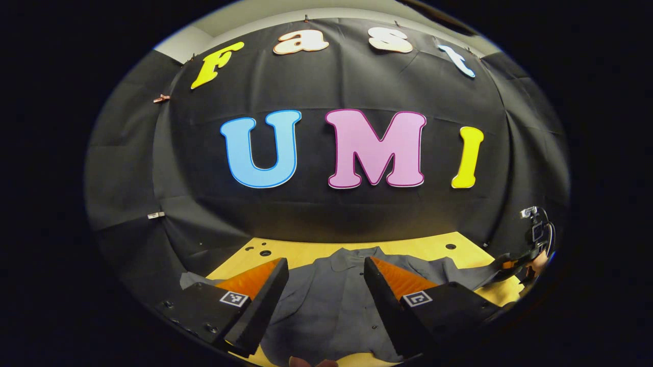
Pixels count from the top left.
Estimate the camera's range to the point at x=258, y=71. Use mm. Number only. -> 467
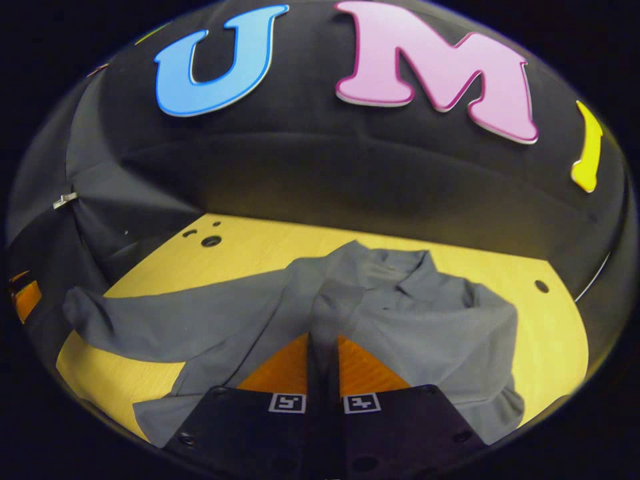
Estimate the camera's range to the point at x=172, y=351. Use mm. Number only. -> 203
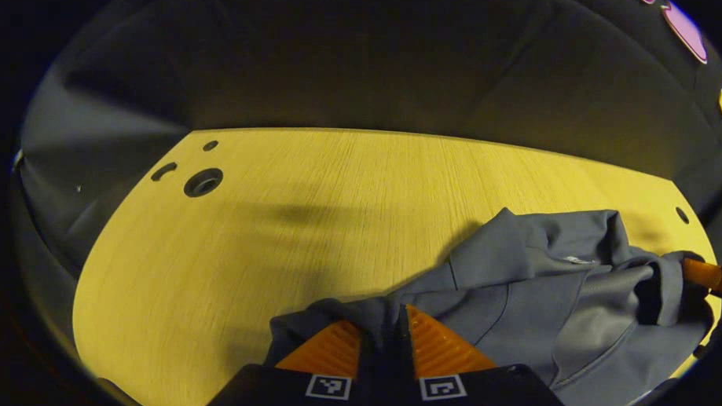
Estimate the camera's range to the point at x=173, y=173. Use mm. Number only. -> 273
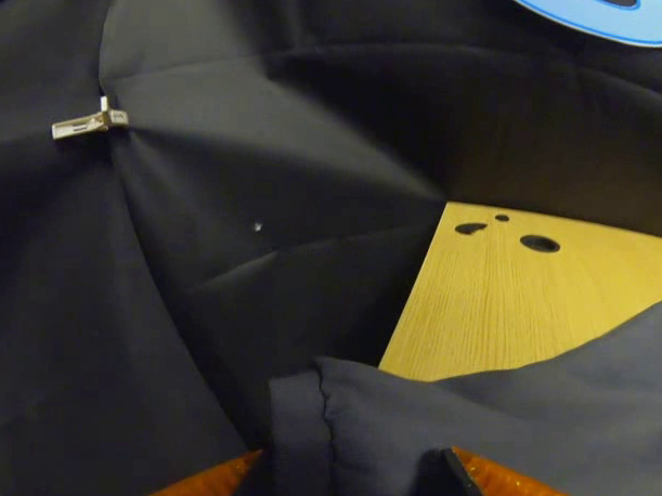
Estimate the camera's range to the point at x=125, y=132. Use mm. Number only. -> 355
